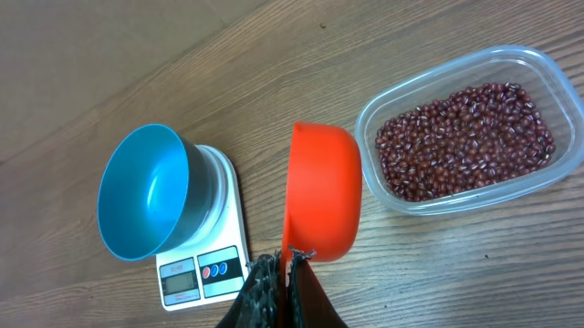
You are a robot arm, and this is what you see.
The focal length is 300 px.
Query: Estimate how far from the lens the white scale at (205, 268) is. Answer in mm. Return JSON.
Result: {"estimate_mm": 386}
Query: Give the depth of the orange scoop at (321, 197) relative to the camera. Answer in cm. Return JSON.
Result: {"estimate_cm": 10.0}
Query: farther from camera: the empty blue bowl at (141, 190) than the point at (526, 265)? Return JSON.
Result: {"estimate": true}
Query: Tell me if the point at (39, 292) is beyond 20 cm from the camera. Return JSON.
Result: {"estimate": true}
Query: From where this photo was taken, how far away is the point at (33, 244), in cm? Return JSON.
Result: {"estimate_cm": 64.5}
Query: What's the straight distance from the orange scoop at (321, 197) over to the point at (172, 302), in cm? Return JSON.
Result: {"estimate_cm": 39.2}
